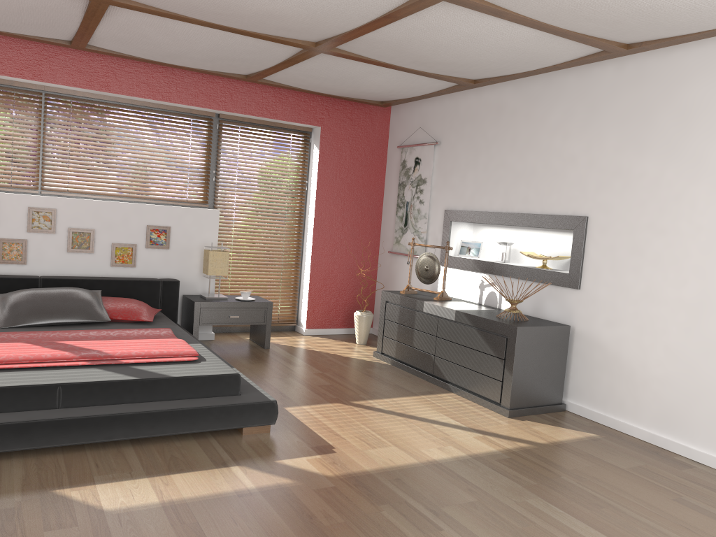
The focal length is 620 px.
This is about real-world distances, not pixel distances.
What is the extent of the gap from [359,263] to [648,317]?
3.25 metres

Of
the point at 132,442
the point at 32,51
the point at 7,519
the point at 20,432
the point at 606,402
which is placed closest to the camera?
the point at 7,519

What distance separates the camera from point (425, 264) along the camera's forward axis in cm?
532

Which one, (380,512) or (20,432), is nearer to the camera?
(380,512)

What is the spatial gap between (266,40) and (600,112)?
231 centimetres

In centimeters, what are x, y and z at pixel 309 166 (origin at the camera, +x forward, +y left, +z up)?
(637, 50, 105)

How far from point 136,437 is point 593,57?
3.49 metres

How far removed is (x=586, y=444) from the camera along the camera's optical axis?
12.1 ft

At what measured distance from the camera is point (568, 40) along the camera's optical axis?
365cm

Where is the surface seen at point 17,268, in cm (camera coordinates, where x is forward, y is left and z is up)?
(490, 269, 0)

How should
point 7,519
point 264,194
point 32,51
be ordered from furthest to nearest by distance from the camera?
point 264,194, point 32,51, point 7,519

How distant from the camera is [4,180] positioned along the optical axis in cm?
504

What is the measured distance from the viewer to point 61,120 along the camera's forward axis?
5.24 m

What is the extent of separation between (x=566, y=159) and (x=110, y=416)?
11.2 feet

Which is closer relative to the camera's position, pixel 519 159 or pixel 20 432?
pixel 20 432

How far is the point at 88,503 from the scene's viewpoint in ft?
8.18

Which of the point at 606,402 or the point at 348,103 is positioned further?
the point at 348,103

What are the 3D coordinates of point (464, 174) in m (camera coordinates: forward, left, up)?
(5.46, -0.94, 0.83)

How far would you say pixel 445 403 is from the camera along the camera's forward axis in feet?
14.2

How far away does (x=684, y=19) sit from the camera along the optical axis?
10.0 ft

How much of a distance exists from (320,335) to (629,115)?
361 cm

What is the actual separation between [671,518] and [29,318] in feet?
13.1

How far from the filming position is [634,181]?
13.1ft
